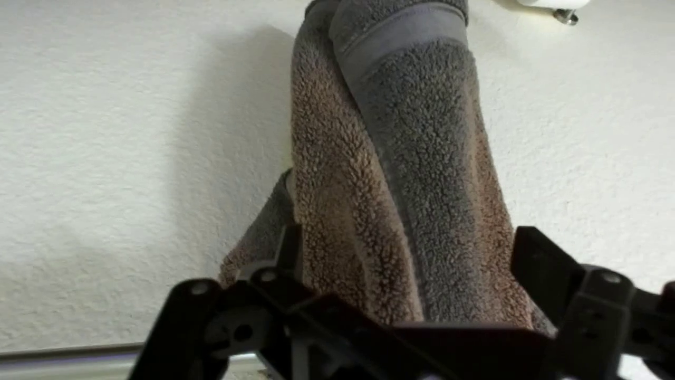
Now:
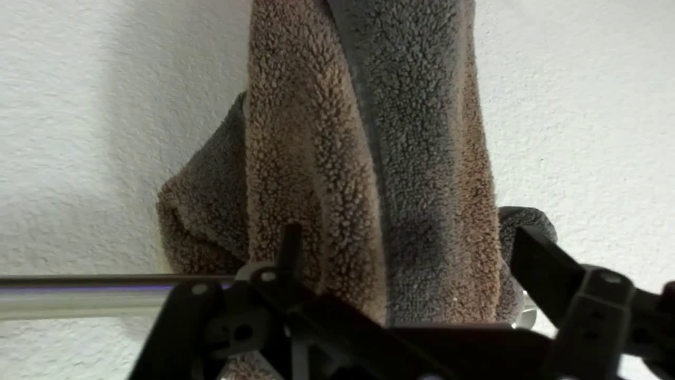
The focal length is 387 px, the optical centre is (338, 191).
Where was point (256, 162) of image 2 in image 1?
[305, 234]
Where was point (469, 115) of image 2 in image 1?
[484, 176]
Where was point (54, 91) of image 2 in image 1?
[130, 185]
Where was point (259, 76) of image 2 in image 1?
[302, 163]
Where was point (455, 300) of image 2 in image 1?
hidden
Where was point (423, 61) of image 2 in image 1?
[436, 139]
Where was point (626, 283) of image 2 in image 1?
on the gripper
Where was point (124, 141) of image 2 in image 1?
[187, 222]
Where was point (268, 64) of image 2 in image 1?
[309, 152]
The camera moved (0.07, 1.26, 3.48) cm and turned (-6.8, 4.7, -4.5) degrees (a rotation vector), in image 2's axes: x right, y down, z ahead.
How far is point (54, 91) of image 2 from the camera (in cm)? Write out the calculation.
Match in image 1: (130, 185)
Lens distortion: small
Corrected for the turn = (130, 185) rotated by (6.8, -4.7, 4.5) degrees = (87, 119)
Shift in x = 87 - 54 = 33 px
Pixels from centre = 87 - 338 = -251 px
Depth = (focal length * move right - pixels from centre * move ahead) / shift = (387 * 0.07 - (-251) * 3.48) / 33 = (27.09 - (-873.48)) / 33 = 900.57 / 33 = 27.3 cm
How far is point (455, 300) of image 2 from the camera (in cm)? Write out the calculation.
Match in image 1: hidden, so can't triangulate
Depth: about 18.4 cm
